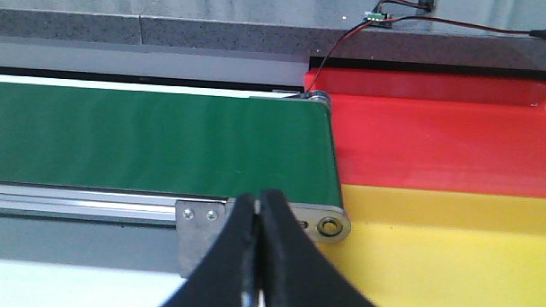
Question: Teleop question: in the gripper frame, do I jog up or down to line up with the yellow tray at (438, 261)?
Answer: down

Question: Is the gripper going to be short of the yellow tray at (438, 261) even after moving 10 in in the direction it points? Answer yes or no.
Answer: no

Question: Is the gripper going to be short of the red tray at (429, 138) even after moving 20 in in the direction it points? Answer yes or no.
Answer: no

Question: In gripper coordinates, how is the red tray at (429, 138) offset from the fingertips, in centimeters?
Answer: 19.0 cm to the right; 13.8 cm down; 35.8 cm forward

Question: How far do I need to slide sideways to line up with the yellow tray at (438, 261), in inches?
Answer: 5.3 in to the right

